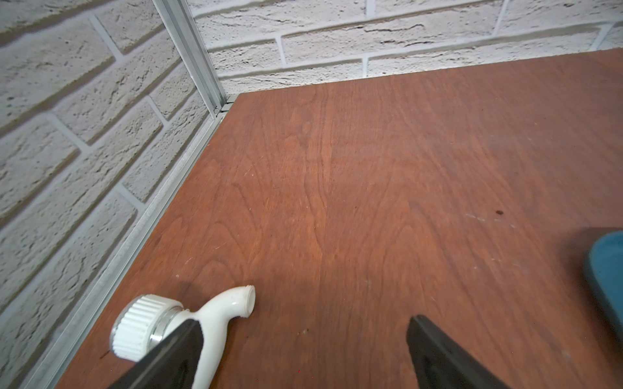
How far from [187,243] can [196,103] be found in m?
0.290

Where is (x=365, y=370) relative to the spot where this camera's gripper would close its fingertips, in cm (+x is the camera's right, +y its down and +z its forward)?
(4.0, 6.3, 5.6)

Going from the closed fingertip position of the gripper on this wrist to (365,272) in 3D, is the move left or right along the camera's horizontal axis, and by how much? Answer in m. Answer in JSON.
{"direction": "right", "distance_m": 0.050}

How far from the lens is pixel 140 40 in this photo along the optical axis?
12.39 inches

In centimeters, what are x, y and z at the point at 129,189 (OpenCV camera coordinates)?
(-24.5, -1.0, 30.0)

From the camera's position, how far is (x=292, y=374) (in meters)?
0.157

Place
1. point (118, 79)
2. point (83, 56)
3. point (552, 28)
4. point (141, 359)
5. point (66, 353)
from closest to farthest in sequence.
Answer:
point (141, 359) < point (66, 353) < point (83, 56) < point (118, 79) < point (552, 28)

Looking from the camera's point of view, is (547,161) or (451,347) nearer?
(451,347)

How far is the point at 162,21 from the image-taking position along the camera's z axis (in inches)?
13.62

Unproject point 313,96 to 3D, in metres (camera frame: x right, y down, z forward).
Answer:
(0.010, -0.167, 0.385)

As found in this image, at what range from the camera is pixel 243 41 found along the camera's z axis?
411 mm

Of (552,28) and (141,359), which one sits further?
(552,28)

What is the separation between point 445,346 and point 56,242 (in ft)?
1.133

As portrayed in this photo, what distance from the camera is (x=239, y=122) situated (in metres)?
0.380

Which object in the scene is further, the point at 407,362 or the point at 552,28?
the point at 552,28

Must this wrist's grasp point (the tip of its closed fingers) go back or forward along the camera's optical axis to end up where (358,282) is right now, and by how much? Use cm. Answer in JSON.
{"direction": "forward", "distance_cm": 9.2}

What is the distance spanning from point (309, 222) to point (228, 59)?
387 mm

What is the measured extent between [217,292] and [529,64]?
21.63 inches

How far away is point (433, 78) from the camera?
0.369 metres

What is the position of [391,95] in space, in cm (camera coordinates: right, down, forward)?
(13.7, -15.5, 35.6)

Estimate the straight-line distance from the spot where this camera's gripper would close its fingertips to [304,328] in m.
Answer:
0.091

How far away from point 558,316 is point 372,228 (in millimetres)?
138

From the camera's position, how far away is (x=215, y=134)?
14.72 inches

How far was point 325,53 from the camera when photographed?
404 millimetres

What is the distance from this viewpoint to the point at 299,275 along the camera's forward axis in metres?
0.199

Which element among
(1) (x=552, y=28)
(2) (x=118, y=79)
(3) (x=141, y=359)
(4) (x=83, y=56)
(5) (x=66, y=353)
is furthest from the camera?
(1) (x=552, y=28)

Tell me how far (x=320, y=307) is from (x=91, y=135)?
314mm
